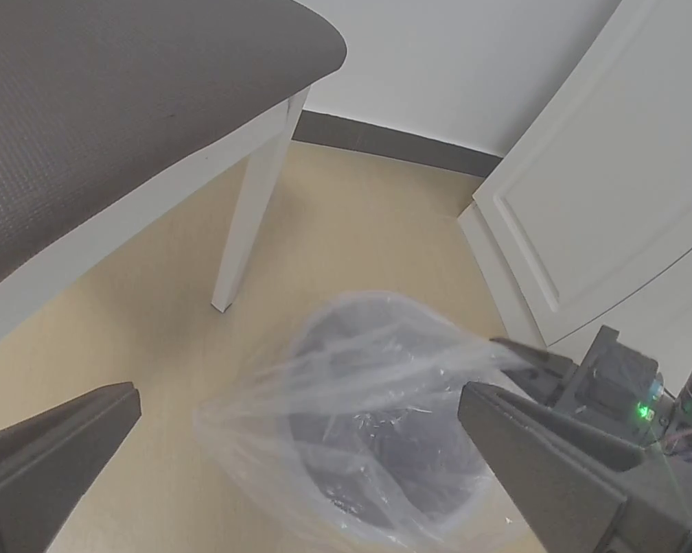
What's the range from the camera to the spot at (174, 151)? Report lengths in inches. 4.3 inches
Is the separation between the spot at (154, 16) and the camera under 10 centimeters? no
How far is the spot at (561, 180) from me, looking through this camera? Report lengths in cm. 63.3 centimeters
